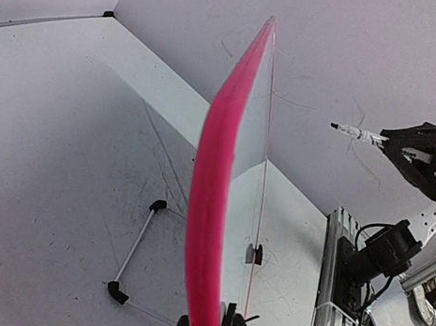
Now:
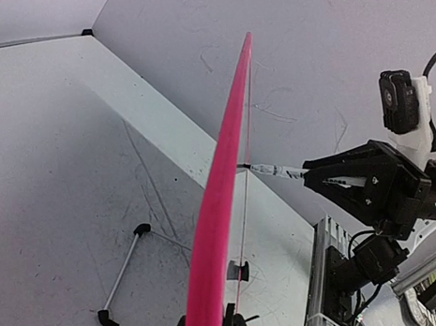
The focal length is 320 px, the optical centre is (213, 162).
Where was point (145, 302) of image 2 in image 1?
[158, 277]
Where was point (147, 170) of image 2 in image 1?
[165, 148]
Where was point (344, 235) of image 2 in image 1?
[356, 227]
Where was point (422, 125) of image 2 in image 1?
moved
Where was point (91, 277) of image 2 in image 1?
[105, 249]
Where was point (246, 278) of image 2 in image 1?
[259, 262]
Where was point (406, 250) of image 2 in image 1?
[420, 243]
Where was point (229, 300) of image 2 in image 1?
[241, 281]
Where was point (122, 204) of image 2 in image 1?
[139, 180]
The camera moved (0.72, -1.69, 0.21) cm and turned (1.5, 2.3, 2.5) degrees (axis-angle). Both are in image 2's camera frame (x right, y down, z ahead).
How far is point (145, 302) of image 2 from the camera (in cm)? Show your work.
Match in image 1: (158, 277)
Lens distortion: too large to triangulate
Estimated depth ≈ 33.3 cm
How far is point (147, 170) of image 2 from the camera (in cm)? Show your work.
Match in image 1: (165, 148)
Lens distortion: small
With the camera's turn undone = (165, 148) rotated by (-1.5, -2.3, -2.5) degrees = (151, 159)
Parallax in y = 159 − 170 = -11 px
Pixels from centre = 159 − 162 = -3 px
Depth = (focal length × move down − pixels from centre × move ahead) / parallax = (320 × (-1.69) − (-3) × 0.21) / (-11) = (-540.8 − (-0.63)) / (-11) = -540.17 / (-11) = 49.1 cm
